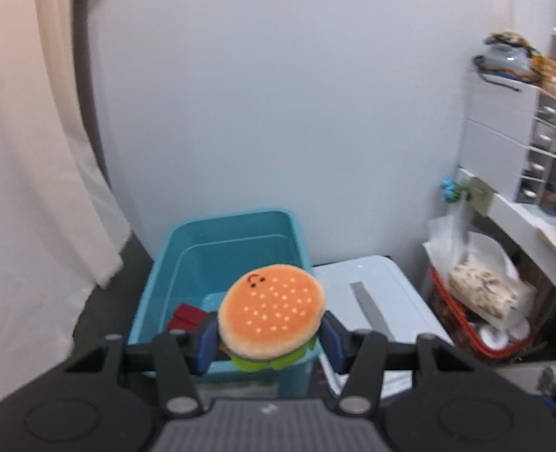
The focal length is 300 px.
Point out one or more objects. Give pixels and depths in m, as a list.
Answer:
- dark red box [186, 314]: 0.330 m
- plush hamburger toy [271, 314]: 0.135 m

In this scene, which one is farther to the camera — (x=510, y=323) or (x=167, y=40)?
(x=167, y=40)

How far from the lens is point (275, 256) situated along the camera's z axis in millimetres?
483

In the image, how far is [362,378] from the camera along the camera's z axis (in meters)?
0.070

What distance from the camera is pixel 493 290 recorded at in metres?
0.331

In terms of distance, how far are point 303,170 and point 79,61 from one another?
0.402 m

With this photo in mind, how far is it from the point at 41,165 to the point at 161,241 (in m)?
0.316

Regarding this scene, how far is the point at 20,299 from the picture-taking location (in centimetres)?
15.8

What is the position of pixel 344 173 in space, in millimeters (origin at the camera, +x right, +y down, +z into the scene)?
(110, -88, 478)

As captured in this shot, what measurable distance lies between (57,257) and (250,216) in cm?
28.8

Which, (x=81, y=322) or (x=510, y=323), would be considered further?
(x=510, y=323)

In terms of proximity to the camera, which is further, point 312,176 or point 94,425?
point 312,176

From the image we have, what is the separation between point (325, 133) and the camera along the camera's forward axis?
44.1 cm

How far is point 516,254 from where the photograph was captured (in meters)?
0.446

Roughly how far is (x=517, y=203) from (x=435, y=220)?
0.167 metres

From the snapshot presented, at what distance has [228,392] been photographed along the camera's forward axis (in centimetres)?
23.3

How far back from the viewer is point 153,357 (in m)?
0.080

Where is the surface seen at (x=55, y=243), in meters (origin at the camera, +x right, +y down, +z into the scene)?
(-0.212, 0.012, 0.222)
